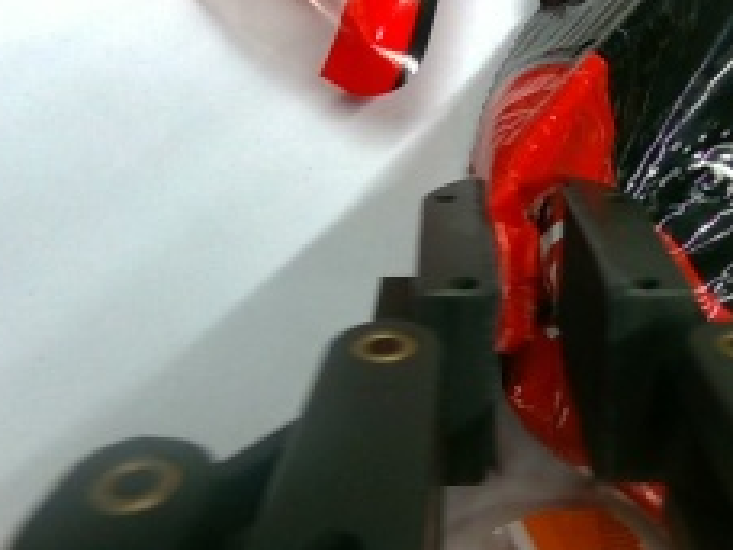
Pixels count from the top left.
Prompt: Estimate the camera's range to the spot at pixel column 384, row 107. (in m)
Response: I'd estimate 0.127 meters.

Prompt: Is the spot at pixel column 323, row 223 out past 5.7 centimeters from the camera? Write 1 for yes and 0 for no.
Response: 1

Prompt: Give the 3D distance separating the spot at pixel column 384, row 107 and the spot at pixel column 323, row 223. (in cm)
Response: Straight line: 2.6 centimeters.

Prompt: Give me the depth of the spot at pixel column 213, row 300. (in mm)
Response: I'd estimate 112 millimeters.

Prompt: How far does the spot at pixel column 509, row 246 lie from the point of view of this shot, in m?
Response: Roughly 0.093 meters.

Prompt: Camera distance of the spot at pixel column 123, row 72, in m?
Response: 0.121 meters from the camera.

